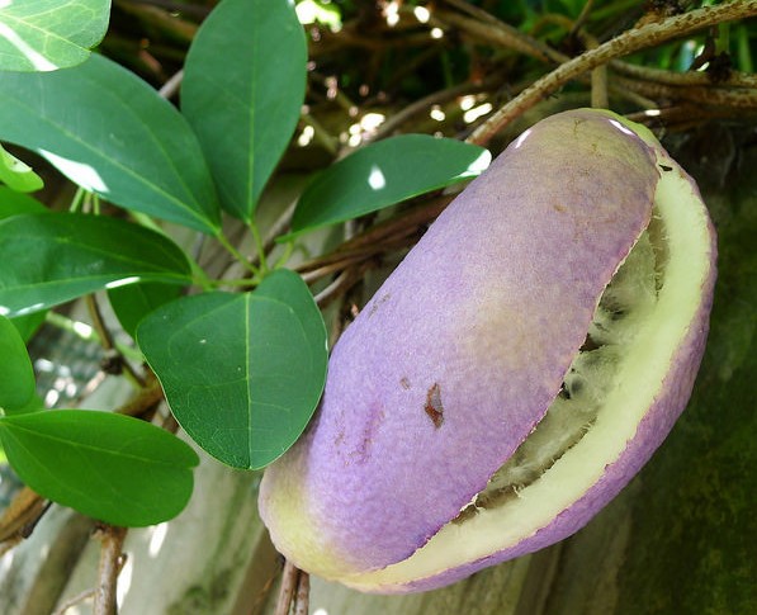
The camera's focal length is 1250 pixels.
A grasp on the akebia fruit at (x=507, y=364) requires a jaw opening of about 0.057 meters.
Lengthwise, the akebia fruit at (x=507, y=364) comes in at around 0.098 meters.
